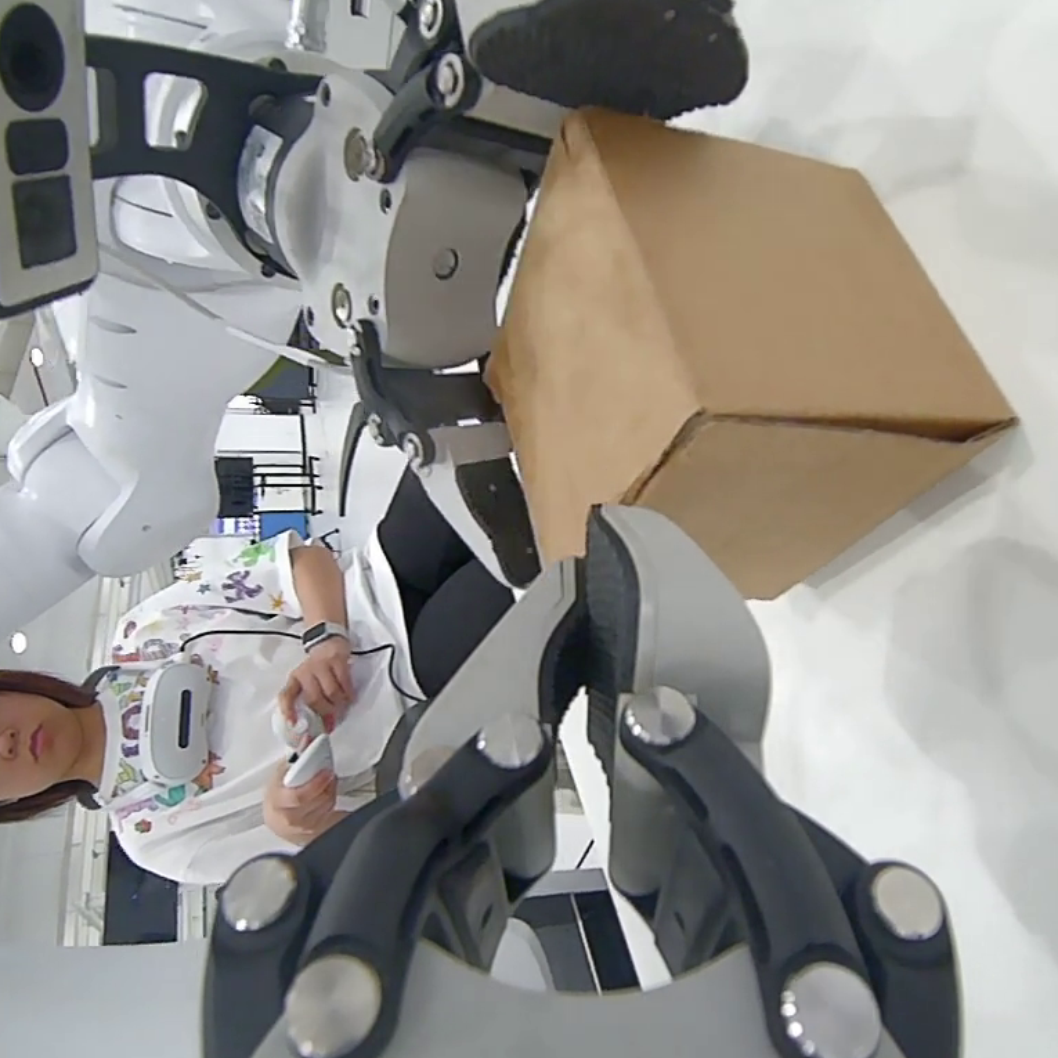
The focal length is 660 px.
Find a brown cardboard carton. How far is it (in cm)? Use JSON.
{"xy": [724, 345], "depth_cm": 11.3}
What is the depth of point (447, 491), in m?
0.180
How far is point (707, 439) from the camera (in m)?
0.111
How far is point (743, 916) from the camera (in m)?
0.065
